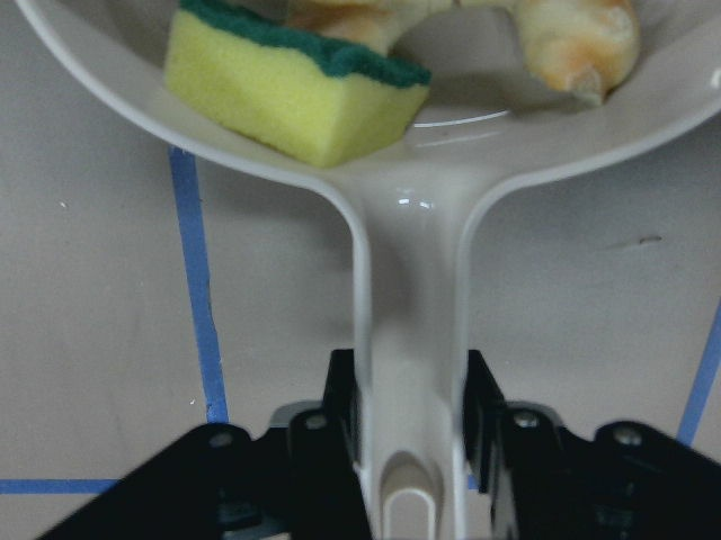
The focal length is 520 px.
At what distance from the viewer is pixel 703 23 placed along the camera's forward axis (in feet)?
0.454

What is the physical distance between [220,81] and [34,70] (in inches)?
4.12

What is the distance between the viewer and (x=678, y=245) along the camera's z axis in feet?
0.736

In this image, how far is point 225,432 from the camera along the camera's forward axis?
0.339 ft

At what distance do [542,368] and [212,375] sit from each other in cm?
15.0

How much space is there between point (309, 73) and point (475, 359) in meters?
0.086

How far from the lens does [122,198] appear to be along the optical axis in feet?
0.683

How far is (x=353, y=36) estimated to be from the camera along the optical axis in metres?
0.137

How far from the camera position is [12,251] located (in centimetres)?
21.2

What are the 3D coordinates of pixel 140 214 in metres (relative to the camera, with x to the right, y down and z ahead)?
(-0.091, -0.022, 0.210)

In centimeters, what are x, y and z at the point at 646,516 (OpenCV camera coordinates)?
(5.0, 4.5, 9.3)

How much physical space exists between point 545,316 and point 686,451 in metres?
0.136

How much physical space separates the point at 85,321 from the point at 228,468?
0.523ft

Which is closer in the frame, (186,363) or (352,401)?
(352,401)

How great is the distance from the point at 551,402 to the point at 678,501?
161mm

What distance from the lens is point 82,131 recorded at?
0.200 m

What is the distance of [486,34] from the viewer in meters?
0.174

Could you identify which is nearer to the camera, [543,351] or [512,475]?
[512,475]

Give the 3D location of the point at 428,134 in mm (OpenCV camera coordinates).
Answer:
(21, -45, 175)

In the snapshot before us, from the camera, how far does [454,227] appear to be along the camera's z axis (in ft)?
0.486

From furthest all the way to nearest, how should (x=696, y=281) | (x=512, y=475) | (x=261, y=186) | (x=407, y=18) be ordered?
1. (x=696, y=281)
2. (x=261, y=186)
3. (x=407, y=18)
4. (x=512, y=475)

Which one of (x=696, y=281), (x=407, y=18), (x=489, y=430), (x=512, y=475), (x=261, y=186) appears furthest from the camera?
(x=696, y=281)

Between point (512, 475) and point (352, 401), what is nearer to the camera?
point (512, 475)
